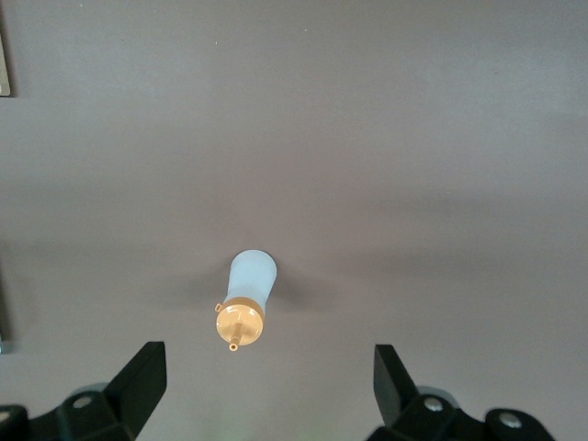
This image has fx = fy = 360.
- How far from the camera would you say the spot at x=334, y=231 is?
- 21.0 inches.
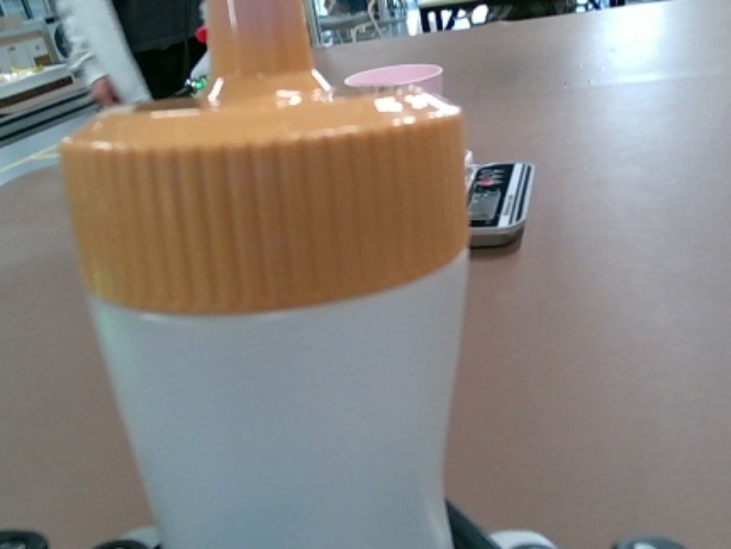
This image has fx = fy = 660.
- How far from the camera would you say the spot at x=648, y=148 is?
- 24.4 inches.
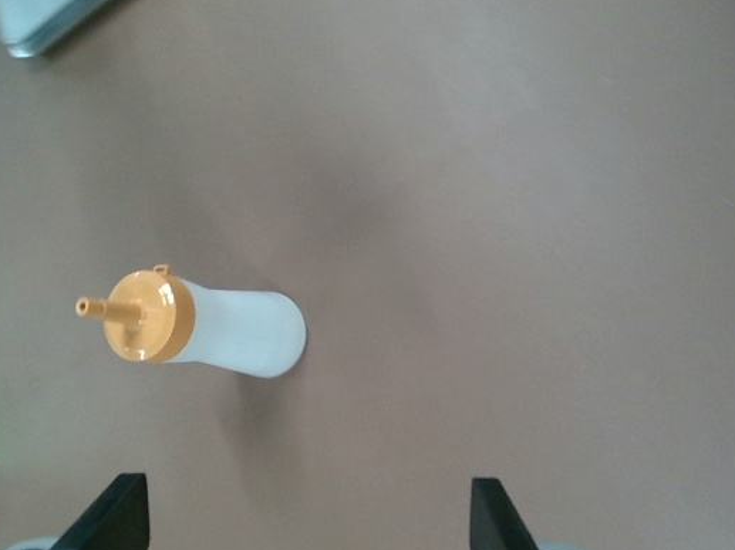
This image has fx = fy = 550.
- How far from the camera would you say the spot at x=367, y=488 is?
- 16.0 inches.
